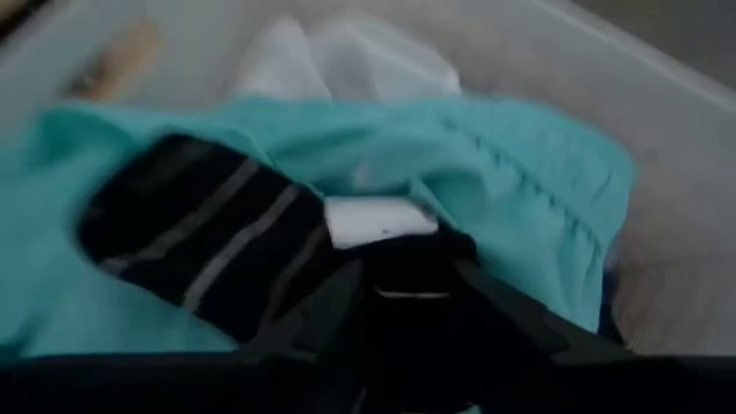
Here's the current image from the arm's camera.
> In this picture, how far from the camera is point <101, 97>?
8.6 inches.
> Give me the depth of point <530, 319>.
2.7 inches.
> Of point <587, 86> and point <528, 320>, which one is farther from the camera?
Point <587, 86>.
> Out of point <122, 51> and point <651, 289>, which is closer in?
Point <122, 51>.
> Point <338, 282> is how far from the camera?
3.4 inches.
